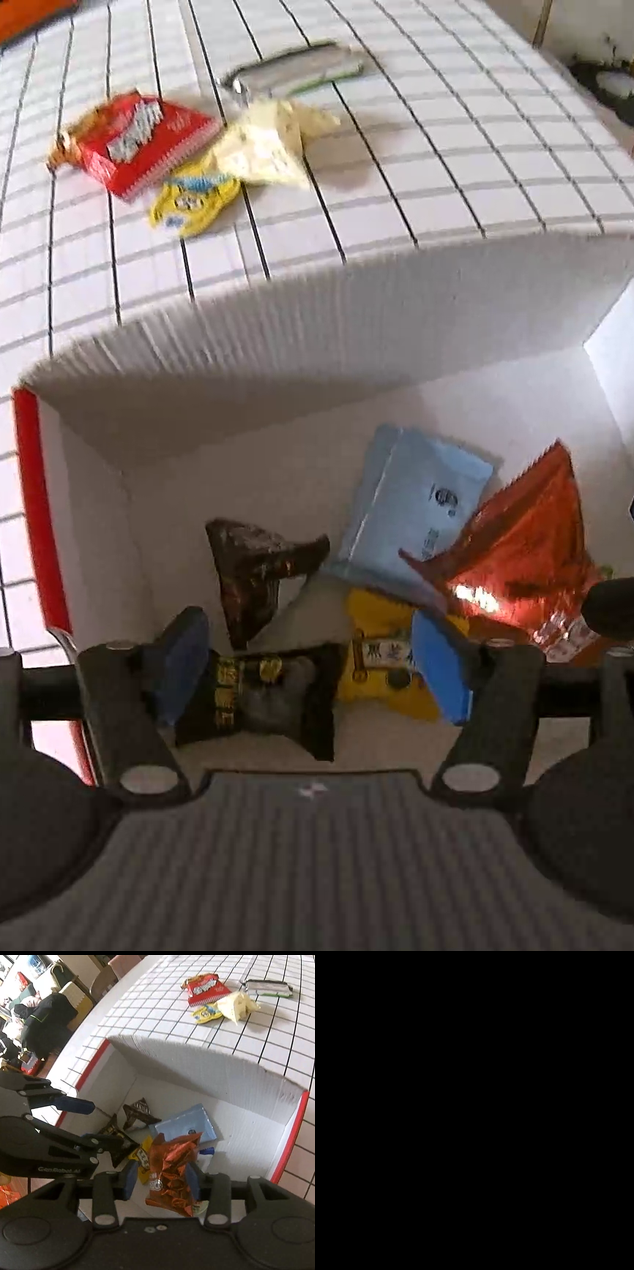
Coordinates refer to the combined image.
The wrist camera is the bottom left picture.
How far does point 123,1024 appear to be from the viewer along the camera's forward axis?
45.7 cm

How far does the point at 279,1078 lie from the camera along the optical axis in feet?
0.487

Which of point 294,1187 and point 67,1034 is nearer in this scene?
point 294,1187

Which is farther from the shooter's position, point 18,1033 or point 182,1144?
point 18,1033

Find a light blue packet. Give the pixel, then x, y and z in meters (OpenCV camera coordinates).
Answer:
(187, 1125), at (0.042, 0.018, 0.270)

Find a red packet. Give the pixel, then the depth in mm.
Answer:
(205, 988), 350 mm

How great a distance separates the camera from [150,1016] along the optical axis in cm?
42.5

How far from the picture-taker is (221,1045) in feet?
1.032

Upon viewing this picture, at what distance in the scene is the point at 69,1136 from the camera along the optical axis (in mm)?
142

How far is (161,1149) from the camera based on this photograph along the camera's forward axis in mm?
207

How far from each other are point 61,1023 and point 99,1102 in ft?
5.801

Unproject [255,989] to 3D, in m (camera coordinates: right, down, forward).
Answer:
(0.209, -0.272, 0.314)

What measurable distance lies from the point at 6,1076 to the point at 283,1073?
1.212ft

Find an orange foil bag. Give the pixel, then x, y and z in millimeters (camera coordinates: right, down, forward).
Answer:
(173, 1168), at (16, 56, 186)

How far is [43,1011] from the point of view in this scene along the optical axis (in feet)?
4.564

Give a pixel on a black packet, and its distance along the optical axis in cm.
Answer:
[120,1140], 19.5 cm

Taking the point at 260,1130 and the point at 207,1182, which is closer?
the point at 207,1182

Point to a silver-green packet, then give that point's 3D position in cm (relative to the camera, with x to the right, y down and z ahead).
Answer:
(269, 988), at (23.8, -27.3, 29.6)

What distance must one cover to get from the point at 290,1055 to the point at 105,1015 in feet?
1.680

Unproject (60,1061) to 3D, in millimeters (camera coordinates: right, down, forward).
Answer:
(-305, -163, 534)

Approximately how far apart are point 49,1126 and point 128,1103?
0.216 meters

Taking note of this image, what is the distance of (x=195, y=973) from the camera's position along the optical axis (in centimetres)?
43.5
